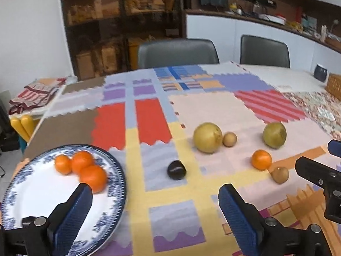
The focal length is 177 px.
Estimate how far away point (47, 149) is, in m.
0.316
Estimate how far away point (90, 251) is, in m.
0.154
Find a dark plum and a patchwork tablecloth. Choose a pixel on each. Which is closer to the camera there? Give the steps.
Dark plum: pixel (176, 169), depth ≈ 23.9 cm
Patchwork tablecloth: pixel (180, 244), depth ≈ 17.5 cm
Comparison: 17.5 < 23.9
Closer to the camera: patchwork tablecloth
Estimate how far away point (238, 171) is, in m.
0.250
